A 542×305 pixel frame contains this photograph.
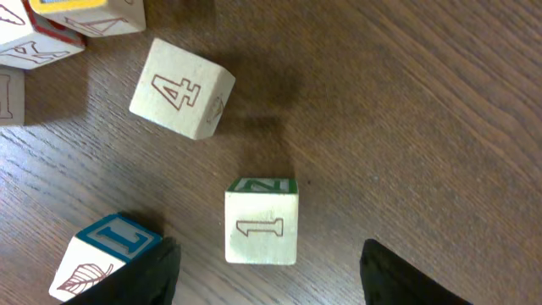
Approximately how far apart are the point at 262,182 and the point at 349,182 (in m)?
0.04

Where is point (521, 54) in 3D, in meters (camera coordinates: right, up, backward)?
(0.119, 0.046, -0.128)

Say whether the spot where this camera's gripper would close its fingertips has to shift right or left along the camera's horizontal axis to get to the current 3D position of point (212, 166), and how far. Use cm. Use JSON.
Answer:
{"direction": "left", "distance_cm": 2.8}

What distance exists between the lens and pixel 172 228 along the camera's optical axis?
144mm

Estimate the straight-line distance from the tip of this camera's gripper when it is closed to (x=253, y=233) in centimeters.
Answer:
1.7

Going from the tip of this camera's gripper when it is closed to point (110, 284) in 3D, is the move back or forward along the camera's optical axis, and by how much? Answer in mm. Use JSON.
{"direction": "back", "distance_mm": 33}

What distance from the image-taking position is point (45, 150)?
0.14 metres

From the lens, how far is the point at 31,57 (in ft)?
0.40

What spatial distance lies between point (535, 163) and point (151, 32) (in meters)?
0.20

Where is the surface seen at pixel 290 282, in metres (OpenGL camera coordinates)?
(0.012, -0.069, -0.145)

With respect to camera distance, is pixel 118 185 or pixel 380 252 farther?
pixel 118 185

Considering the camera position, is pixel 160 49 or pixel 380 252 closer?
pixel 380 252

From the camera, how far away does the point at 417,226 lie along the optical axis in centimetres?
14.0

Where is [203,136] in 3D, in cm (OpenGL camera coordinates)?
(-2.8, 0.6, -11.9)

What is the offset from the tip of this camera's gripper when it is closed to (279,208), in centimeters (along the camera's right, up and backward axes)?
(0.4, 1.2, -1.4)

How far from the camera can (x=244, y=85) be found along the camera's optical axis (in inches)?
5.28

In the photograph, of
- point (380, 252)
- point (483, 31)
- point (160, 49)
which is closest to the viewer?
point (380, 252)

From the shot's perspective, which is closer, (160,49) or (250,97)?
(160,49)

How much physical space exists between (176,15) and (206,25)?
0.01 m

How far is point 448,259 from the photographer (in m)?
0.14

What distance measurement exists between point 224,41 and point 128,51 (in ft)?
0.16

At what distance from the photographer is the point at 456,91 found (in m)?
0.13

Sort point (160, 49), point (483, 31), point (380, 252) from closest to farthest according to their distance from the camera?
point (380, 252), point (160, 49), point (483, 31)

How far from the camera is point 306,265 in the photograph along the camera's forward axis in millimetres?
144

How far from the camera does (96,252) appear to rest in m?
0.12

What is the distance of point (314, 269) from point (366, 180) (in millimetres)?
54
